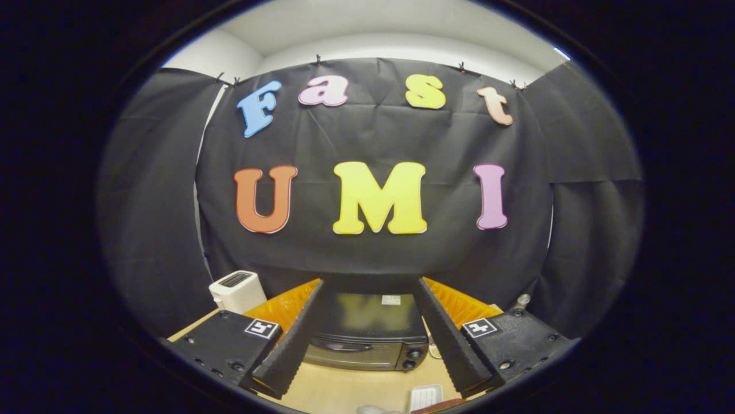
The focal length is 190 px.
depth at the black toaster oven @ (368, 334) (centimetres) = 32
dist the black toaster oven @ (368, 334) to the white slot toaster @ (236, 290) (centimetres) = 46
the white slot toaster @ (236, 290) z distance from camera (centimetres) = 43
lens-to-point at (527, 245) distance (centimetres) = 62
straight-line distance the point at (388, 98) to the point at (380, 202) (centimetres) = 54
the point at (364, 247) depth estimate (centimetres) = 69
